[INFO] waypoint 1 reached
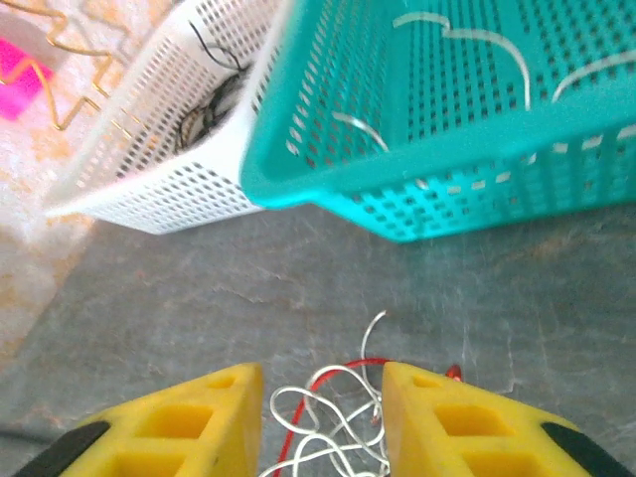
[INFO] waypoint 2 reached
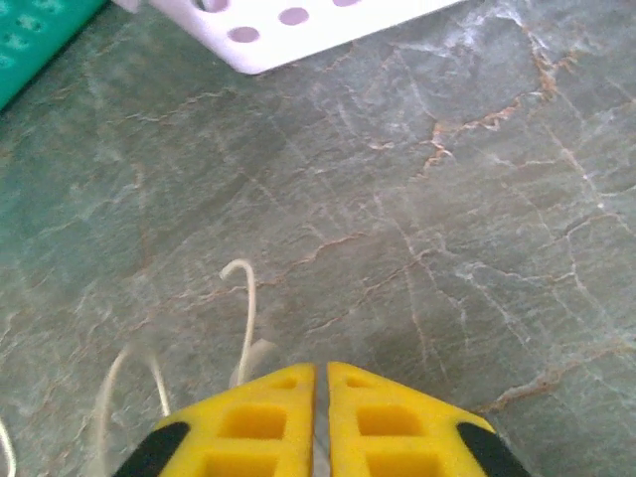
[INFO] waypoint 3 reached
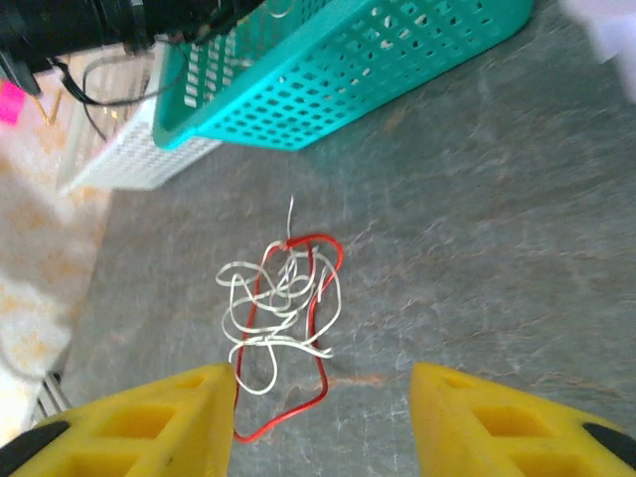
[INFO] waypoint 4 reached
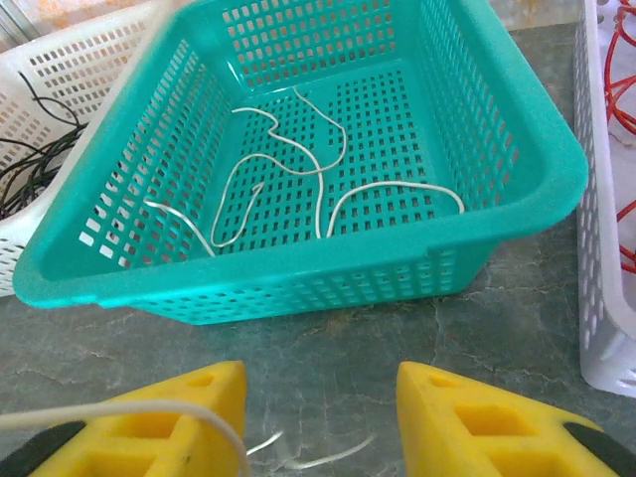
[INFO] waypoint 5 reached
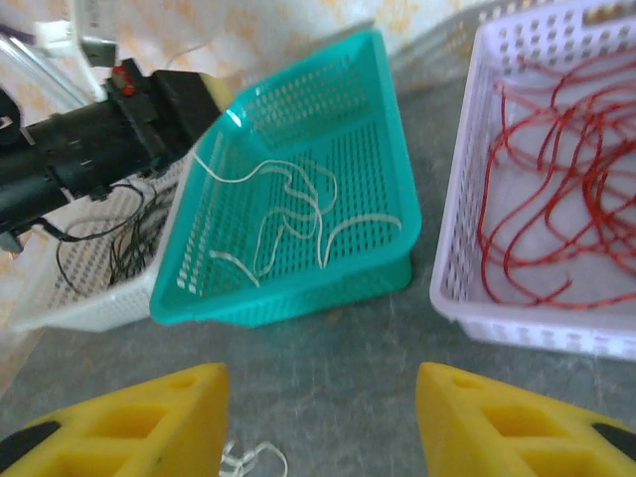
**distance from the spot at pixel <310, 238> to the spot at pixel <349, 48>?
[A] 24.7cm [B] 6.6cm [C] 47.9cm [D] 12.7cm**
A

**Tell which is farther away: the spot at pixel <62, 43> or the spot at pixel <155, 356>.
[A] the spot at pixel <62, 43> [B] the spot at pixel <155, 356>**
B

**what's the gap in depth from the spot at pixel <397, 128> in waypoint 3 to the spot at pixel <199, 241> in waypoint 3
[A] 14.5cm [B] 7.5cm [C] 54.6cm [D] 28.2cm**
A

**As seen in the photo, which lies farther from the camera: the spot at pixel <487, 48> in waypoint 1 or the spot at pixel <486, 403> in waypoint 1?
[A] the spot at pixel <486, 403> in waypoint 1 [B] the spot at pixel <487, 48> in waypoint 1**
B

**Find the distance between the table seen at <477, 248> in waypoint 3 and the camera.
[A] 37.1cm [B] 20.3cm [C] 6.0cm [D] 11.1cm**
B

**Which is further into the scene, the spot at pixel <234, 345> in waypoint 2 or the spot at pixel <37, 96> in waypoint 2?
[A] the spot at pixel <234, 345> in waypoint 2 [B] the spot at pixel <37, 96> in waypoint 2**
B

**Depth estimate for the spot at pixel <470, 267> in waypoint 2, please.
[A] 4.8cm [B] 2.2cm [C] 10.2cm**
C

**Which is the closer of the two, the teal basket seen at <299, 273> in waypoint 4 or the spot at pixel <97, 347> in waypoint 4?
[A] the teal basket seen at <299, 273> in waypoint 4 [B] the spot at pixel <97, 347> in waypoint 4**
A

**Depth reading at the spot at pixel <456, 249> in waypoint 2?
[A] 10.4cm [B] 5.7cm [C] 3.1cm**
A

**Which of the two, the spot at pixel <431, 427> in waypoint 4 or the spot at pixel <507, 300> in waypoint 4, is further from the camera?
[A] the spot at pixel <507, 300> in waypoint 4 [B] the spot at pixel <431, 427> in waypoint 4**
A

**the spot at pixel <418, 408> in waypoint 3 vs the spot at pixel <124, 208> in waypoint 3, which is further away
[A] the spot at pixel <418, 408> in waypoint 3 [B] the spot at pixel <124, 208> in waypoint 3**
B

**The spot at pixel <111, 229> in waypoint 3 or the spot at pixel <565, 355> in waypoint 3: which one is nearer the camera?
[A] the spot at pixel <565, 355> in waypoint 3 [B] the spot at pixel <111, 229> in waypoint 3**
A

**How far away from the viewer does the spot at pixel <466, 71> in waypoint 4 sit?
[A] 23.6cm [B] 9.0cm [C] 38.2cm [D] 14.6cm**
A

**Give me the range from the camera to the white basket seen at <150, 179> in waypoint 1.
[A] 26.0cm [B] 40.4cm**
A

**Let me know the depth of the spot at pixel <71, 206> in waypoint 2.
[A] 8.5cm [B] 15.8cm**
B

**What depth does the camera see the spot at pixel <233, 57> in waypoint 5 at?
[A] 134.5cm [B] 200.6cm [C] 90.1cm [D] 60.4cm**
D

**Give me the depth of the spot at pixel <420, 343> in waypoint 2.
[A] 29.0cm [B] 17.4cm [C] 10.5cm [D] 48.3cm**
C

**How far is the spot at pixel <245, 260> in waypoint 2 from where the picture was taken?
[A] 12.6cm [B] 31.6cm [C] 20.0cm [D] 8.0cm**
A

